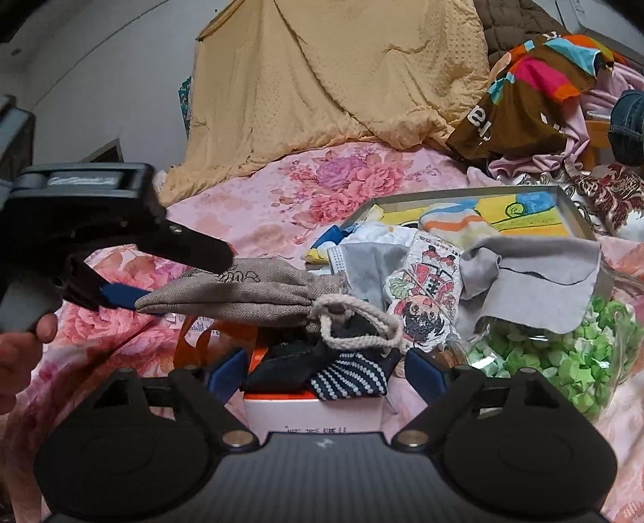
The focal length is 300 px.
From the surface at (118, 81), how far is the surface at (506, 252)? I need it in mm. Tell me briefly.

Somewhere around 1977 millimetres.

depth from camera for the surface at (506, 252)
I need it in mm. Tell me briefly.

Estimated at 196 millimetres.

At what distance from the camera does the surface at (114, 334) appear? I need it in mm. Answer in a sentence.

The camera is 262 millimetres from the surface at (114, 334).

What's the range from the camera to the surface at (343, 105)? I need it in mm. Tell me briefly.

Maybe 837 millimetres.

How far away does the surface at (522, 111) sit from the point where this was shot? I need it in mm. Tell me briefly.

Estimated at 444 millimetres.

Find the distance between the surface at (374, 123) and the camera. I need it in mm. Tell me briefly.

Around 747 millimetres.

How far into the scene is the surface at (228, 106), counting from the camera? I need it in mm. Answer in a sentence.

The camera is 1003 millimetres from the surface at (228, 106).

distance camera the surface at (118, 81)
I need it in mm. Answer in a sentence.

It's about 1123 millimetres away.

